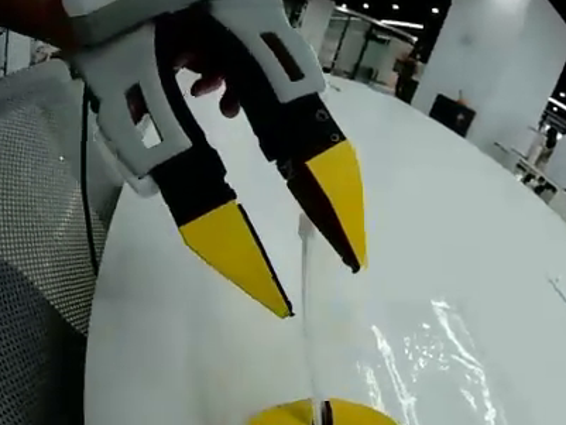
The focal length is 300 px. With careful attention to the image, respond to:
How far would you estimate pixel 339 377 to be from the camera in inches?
6.40

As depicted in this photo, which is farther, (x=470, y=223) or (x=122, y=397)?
(x=470, y=223)

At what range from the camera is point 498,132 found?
2089 mm

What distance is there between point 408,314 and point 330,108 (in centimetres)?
68.2

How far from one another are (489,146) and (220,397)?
281.6cm

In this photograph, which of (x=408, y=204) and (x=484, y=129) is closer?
(x=408, y=204)

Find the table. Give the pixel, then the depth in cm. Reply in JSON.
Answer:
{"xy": [531, 232], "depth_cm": 47.6}

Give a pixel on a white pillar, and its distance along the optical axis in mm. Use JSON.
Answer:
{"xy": [496, 48], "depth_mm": 1828}

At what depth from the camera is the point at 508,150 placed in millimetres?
1938

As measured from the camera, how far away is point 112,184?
0.29m

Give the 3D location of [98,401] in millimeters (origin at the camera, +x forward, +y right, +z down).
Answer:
(115, -105, 96)

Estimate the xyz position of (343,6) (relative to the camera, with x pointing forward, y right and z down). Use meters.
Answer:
(4.844, 1.024, -4.167)

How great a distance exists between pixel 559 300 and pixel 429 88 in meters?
2.86

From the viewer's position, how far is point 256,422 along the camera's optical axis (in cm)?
7.6

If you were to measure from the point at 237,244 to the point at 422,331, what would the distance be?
18.1 centimetres

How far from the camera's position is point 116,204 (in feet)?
0.92

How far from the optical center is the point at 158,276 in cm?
20.0

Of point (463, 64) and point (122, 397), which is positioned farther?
point (463, 64)

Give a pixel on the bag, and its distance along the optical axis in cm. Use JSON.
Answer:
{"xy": [446, 366], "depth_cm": 18.0}

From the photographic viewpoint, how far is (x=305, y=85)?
0.10m
